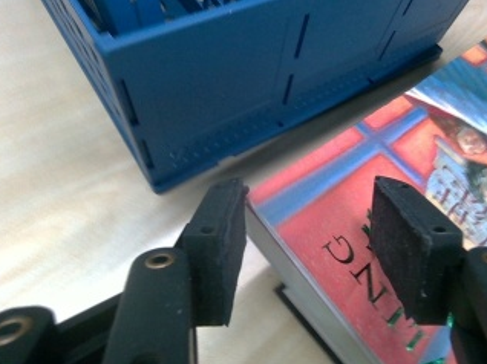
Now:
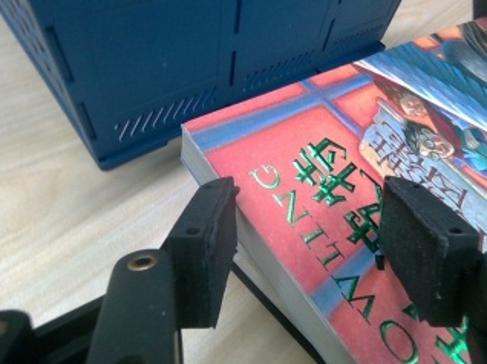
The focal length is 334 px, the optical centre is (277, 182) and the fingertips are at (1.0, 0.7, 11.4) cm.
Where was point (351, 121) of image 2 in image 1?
[412, 170]
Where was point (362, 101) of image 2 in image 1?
[420, 143]
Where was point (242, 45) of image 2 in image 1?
[300, 67]
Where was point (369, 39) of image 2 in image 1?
[428, 43]
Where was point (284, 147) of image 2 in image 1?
[351, 211]
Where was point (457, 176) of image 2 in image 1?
out of view
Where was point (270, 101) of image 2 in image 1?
[329, 155]
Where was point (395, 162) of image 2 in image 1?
[461, 215]
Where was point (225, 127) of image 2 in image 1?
[289, 194]
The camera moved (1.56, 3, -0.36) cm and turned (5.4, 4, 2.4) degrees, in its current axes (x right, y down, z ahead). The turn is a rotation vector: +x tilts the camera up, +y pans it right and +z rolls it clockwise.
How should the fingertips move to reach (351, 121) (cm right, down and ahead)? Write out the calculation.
In image 1: (412, 170)
Lens distortion: small
Without the rotation = (412, 170) rotated by (-5.4, -4, -2.4) degrees = (386, 196)
Parallax in y = 196 - 121 = 75 px
Pixels from centre = 196 - 182 = 14 px
Depth = (focal length * move down - pixels from centre * move ahead) / parallax = (334 * 3 - 14 * (-0.36)) / 75 = (1002 - (-5.04)) / 75 = 1007.04 / 75 = 13.4 cm
Right of the camera = (x - centre x) * depth / focal length = (351 - 277) * 13.4 / 334 = 3.0 cm
Down from the camera = (y - centre y) * depth / focal length = (121 - 182) * 13.4 / 334 = -2.4 cm
From the fingertips = (right, down, depth) - fingertips = (3.0, -2.4, 13.4) - (1.0, 0.7, 11.4) = (2.0, -3.1, 2.0) cm
Between the fingers? no
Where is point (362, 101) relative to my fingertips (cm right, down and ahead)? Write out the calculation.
In image 1: (420, 143)
Lens distortion: small
Without the rotation = (420, 143) rotated by (-5.4, -4, -2.4) degrees = (391, 170)
Parallax in y = 170 - 101 = 69 px
Pixels from centre = 170 - 182 = -12 px
Depth = (focal length * move down - pixels from centre * move ahead) / parallax = (334 * 3 - (-12) * (-0.36)) / 69 = (1002 - 4.32) / 69 = 997.68 / 69 = 14.5 cm
Right of the camera = (x - centre x) * depth / focal length = (362 - 277) * 14.5 / 334 = 3.7 cm
Down from the camera = (y - centre y) * depth / focal length = (101 - 182) * 14.5 / 334 = -3.5 cm
From the fingertips = (right, down, depth) - fingertips = (3.7, -3.5, 14.5) - (1.0, 0.7, 11.4) = (2.7, -4.2, 3.1) cm
Between the fingers? no
